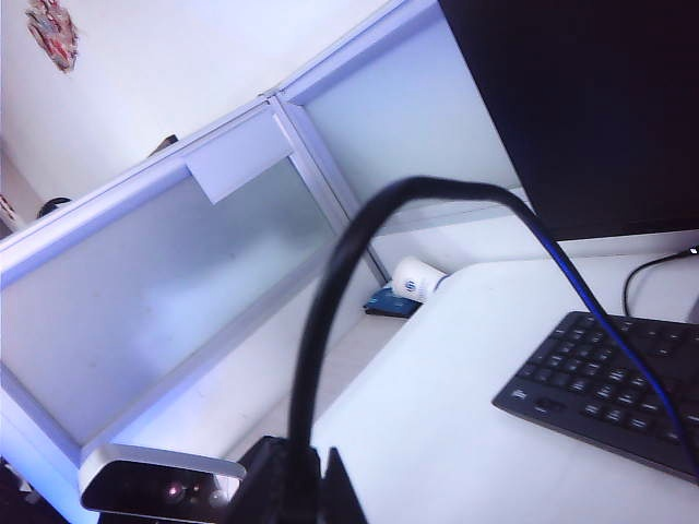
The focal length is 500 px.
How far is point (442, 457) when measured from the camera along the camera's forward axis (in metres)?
0.471

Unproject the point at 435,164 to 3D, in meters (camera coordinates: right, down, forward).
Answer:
(0.119, -0.144, 0.745)

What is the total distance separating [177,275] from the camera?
2.570 feet

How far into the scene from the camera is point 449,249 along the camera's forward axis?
810mm

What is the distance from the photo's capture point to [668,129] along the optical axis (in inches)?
15.55

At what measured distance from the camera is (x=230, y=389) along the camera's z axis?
803 millimetres

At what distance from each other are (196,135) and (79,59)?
1026mm

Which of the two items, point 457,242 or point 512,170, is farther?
point 457,242

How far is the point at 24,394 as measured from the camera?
2.157 feet

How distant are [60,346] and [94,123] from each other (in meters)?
1.352

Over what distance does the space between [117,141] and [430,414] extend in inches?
63.60

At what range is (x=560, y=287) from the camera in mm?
604

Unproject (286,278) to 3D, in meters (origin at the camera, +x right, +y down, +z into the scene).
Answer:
(-0.124, 0.033, 0.891)

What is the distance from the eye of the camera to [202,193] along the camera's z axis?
0.809m

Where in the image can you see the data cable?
(316,329)

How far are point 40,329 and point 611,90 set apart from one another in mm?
728

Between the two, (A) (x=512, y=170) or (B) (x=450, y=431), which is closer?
(B) (x=450, y=431)

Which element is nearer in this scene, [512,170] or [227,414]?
[512,170]
